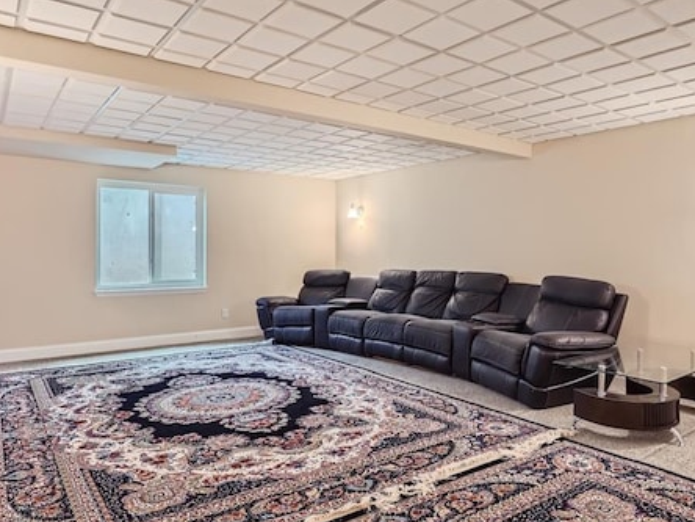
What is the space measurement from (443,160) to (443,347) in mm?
2483

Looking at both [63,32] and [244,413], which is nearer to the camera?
[63,32]

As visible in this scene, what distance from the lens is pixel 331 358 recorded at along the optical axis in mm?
5636

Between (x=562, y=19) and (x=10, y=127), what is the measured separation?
4694 millimetres

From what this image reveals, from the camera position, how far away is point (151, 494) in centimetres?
248

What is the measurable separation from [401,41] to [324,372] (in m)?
3.14

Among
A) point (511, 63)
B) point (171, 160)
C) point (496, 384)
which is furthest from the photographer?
point (171, 160)

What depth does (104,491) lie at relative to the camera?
2506 mm

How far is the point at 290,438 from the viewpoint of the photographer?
319 centimetres

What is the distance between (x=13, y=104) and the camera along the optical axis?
4.03 m

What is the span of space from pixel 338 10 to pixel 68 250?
15.6 feet

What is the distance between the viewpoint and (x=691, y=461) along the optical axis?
290 cm

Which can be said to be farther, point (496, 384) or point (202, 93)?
point (496, 384)

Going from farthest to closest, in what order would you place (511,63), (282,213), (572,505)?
1. (282,213)
2. (511,63)
3. (572,505)

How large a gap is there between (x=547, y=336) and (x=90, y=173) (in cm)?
519

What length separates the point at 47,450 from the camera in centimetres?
299

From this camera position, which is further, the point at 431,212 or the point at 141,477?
the point at 431,212

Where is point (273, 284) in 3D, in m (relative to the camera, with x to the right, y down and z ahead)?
(-1.08, 0.34, 7.54)

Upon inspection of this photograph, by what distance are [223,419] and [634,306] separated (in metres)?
3.56

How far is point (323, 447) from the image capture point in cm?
304

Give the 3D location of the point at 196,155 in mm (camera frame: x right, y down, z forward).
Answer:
(-1768, -1230, 6081)

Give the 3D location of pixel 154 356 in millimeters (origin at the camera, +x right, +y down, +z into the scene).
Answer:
(-2083, 1027, 5628)

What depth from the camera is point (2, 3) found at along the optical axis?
2407 mm
